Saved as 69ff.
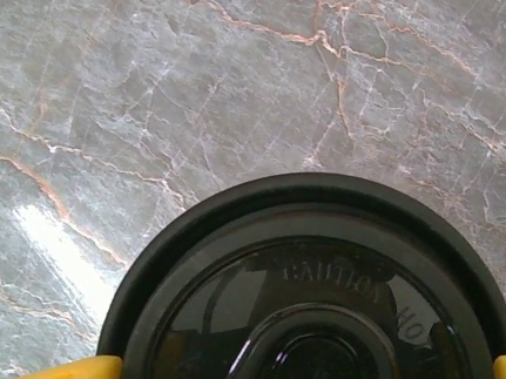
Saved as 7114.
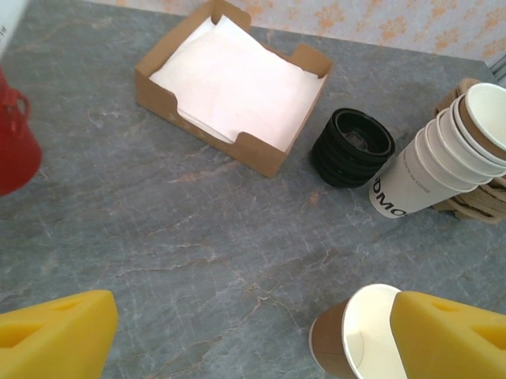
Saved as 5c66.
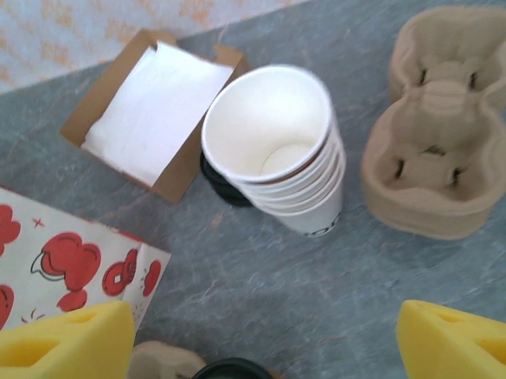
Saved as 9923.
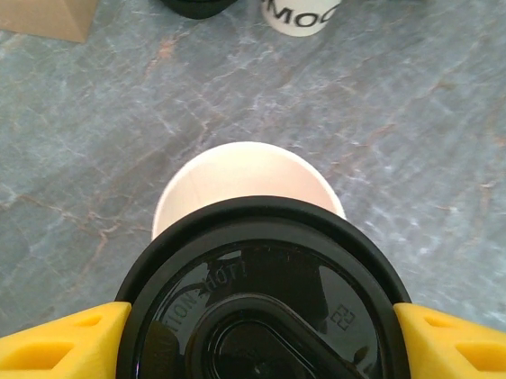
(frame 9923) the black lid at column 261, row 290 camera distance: 87 mm
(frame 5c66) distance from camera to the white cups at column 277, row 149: 305 mm
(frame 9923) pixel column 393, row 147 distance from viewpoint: 280 mm
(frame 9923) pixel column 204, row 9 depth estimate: 277 mm
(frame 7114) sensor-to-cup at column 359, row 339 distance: 300 mm
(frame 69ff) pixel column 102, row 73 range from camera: 205 mm
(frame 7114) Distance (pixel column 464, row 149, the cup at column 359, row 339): 209 mm
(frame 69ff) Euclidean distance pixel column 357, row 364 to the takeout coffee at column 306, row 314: 14 mm
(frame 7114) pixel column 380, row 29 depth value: 608 mm
